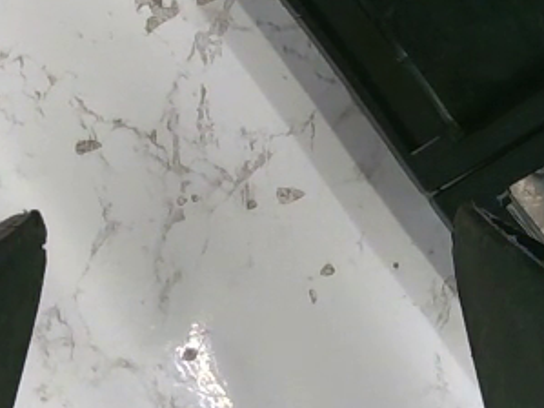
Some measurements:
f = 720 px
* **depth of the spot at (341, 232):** 29.1 centimeters.
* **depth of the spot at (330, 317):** 28.9 centimeters.
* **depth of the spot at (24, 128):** 29.3 centimeters.
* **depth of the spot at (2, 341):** 12.6 centimeters.
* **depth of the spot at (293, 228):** 29.1 centimeters.
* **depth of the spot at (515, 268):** 11.7 centimeters.
